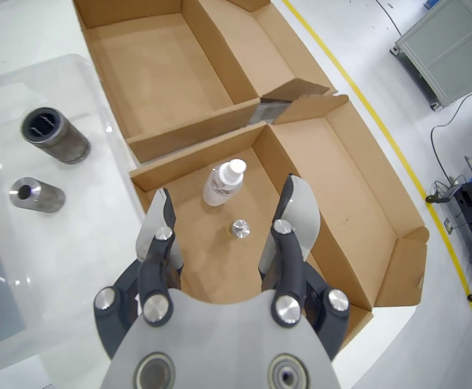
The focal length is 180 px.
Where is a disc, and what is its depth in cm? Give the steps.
Location: (241, 227)
Edge pixels: (233, 222), (247, 235)
Size in the image = √((247 - 233)² + (235 - 222)²) = 19 px
Physical size ≈ 2.7 cm
Depth = focal length × physical size / size in the image = 180 × 2.7 / 19 = 25.6 cm
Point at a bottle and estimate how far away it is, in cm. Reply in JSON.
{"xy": [223, 183], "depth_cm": 18.5}
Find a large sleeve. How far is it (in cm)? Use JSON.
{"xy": [55, 135], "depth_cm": 19.9}
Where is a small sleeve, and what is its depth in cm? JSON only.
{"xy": [36, 193], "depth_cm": 19.7}
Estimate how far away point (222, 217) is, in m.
0.285
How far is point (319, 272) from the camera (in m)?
0.297
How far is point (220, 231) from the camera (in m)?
0.279
